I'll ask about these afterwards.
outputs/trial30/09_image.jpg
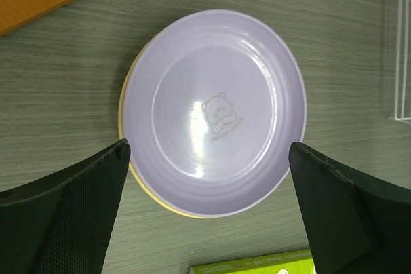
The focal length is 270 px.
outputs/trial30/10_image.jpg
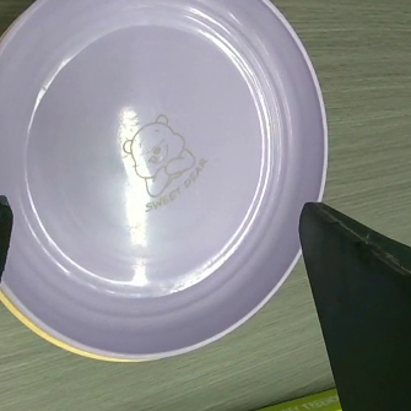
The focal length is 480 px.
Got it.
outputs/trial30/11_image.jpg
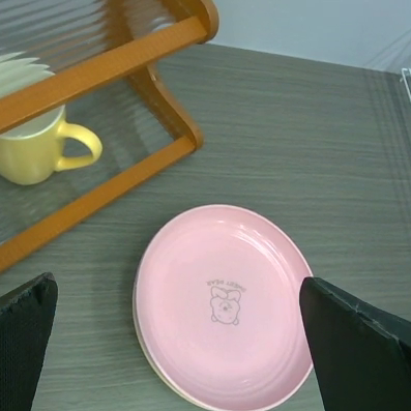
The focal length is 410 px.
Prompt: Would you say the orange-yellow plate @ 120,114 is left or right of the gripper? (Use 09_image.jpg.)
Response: left

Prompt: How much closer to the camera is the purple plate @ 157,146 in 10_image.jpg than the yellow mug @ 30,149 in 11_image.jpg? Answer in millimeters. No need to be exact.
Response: 82 mm

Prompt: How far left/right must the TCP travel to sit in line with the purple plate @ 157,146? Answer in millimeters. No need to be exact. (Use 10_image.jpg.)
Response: left 3 mm

